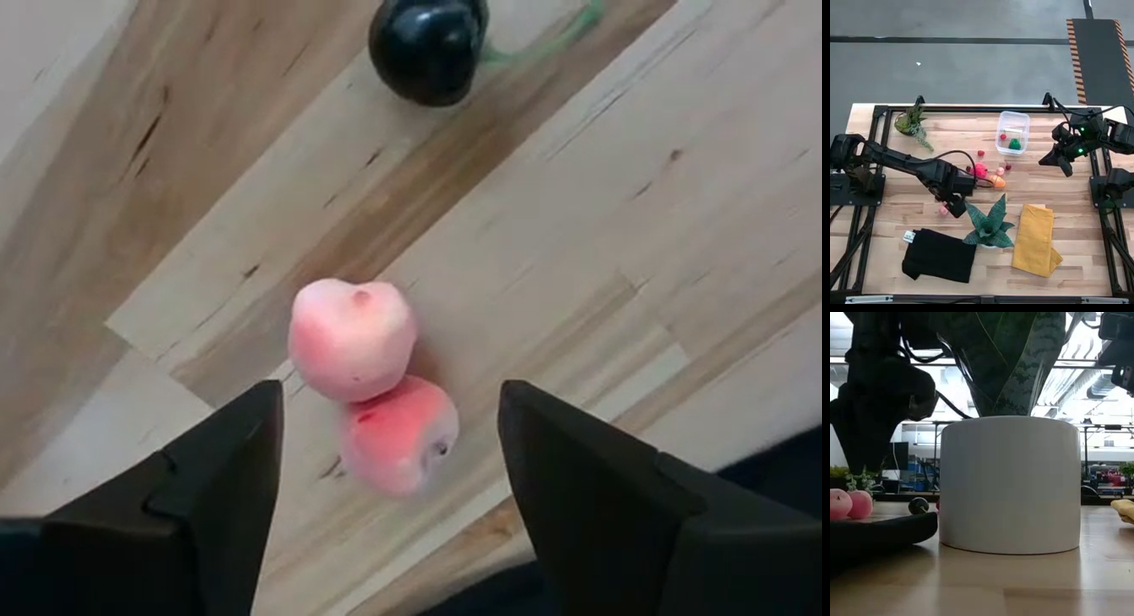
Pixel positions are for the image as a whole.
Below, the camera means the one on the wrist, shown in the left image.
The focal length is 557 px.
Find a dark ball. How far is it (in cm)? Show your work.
Pixel: (429, 42)
Opposite edges: (370, 54), (480, 54)
Span in pixels = 480 - 370 = 110 px
Physical span ≈ 2.3 cm
Distance from the camera = focal length · physical span / span in pixels = 557 · 2.3 / 110 = 11.6 cm
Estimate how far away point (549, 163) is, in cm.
14.1
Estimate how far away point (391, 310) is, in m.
0.13
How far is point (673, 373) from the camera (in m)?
0.17
